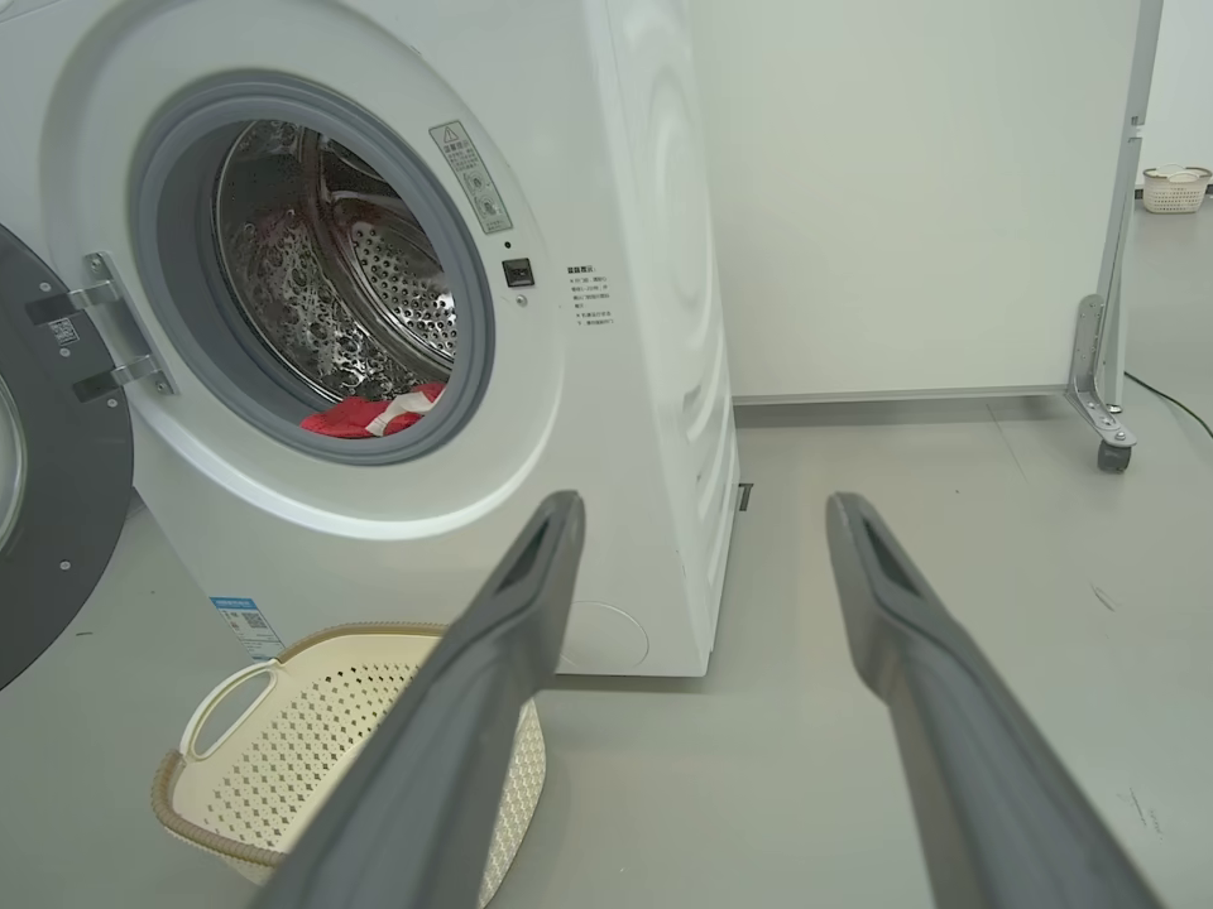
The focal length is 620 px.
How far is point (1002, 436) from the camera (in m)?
1.056
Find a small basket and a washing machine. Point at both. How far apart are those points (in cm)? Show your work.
Small basket: pixel (240, 790), depth ≈ 54.7 cm
Washing machine: pixel (190, 219), depth ≈ 52.2 cm
Offset across the image ≈ 50.6 cm
Depth offset = 54.7 - 52.2 = 2.5 cm
Distance = √(offset across the image² + depth offset²) = √(50.6² + 2.5²) = 50.7 cm
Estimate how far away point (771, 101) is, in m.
0.881
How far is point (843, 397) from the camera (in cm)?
110.4
